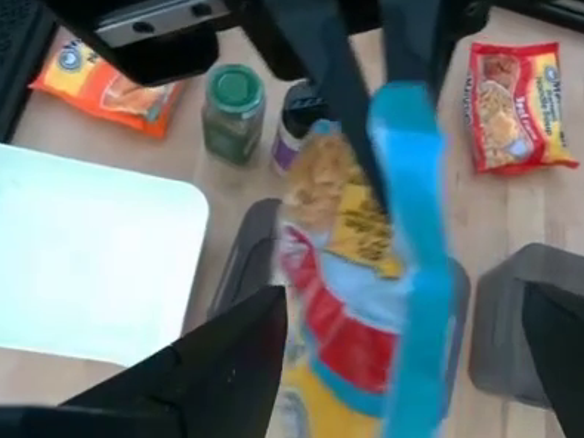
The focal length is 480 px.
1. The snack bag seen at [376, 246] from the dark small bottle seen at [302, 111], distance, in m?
0.274 metres.
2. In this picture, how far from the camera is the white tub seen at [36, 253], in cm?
38.9 centimetres.
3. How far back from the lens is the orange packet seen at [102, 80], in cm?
42.7 centimetres.
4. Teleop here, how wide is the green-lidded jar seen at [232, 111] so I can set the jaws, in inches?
1.8 inches.
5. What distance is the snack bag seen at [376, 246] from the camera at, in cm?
12.2 centimetres.
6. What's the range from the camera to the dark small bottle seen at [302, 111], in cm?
37.6 centimetres.
